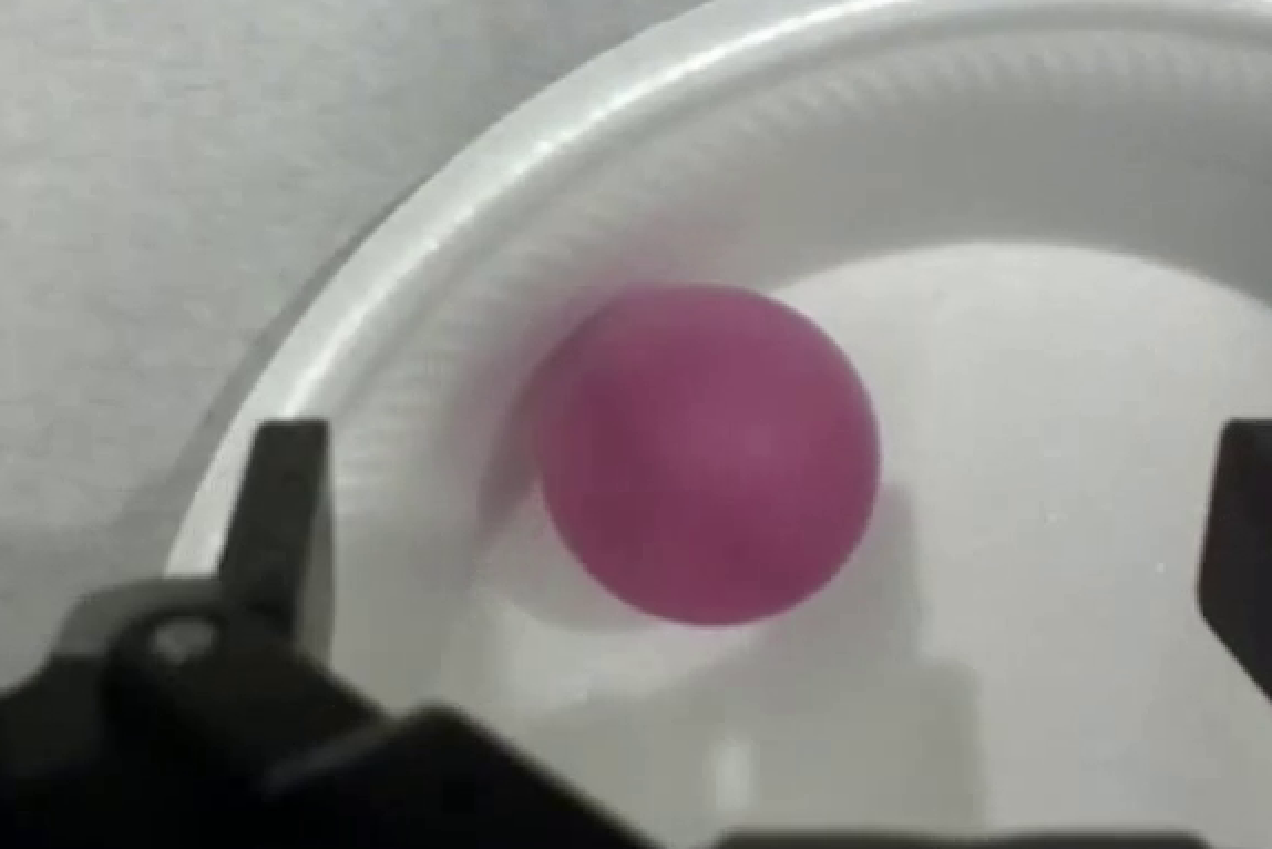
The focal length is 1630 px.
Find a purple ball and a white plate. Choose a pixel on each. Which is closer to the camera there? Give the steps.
Purple ball: pixel (701, 413), depth ≈ 18.2 cm
White plate: pixel (1155, 180), depth ≈ 20.4 cm
Compare the depths: 18.2 < 20.4
Answer: purple ball
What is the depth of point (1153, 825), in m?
0.221
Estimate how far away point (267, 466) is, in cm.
14.3
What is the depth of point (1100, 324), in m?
0.213
